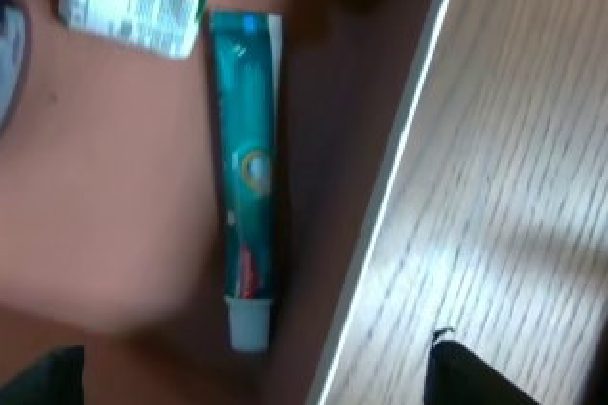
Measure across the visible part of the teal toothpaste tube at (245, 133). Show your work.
True size ≈ 14.6 cm
Edge pixels: (245, 12), (245, 352)
Size in pixels = 352 − 12 = 340 px
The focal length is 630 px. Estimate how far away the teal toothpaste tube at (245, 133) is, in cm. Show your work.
Depth = focal length × true size ÷ size in pixels = 630 × 14.6 ÷ 340 = 27.1 cm
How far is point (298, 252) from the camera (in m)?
0.278
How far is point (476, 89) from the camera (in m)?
0.296
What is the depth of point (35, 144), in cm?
27.2
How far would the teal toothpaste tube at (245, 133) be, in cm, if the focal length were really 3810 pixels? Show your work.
Depth = focal length × true size ÷ size in pixels = 3810 × 14.6 ÷ 340 = 163.6 cm
